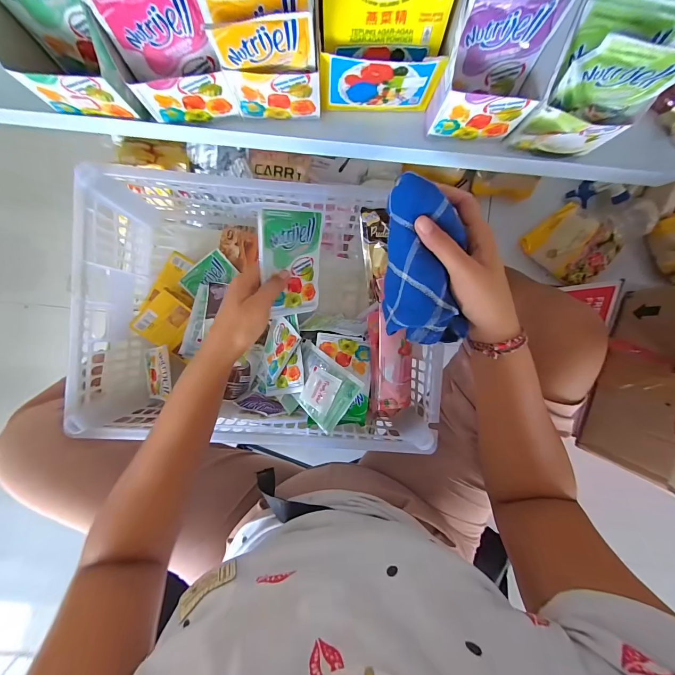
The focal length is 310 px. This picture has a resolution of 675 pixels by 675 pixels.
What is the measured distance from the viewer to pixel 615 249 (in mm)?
724

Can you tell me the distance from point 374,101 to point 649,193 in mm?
840

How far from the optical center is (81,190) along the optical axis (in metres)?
0.348

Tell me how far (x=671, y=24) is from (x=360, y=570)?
45.8 centimetres

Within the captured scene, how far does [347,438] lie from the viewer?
0.385 m

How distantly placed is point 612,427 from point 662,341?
17.2 cm

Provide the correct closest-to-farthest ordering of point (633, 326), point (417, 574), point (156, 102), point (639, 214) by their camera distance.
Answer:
point (417, 574)
point (156, 102)
point (633, 326)
point (639, 214)

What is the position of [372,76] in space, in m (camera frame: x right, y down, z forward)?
(0.031, -0.230, 0.273)

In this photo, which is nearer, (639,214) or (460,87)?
(460,87)

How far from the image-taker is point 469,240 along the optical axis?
0.273m

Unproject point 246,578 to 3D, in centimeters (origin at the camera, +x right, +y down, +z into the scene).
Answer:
(-6.3, 16.7, 21.4)

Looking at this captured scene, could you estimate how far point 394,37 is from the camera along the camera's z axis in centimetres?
25.9

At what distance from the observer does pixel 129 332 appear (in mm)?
446

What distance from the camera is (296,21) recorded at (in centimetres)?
22.5

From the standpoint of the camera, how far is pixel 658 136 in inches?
13.67

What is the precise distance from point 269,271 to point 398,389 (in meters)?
0.218

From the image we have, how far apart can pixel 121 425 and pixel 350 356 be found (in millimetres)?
292

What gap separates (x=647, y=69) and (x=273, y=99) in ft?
0.983

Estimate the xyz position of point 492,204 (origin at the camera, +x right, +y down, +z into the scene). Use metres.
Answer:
(0.380, -0.326, 0.759)

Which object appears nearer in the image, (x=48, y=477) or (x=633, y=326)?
(x=48, y=477)

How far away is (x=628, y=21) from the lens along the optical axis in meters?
0.226

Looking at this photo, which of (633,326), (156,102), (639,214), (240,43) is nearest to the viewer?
(240,43)

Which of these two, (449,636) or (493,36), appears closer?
(449,636)
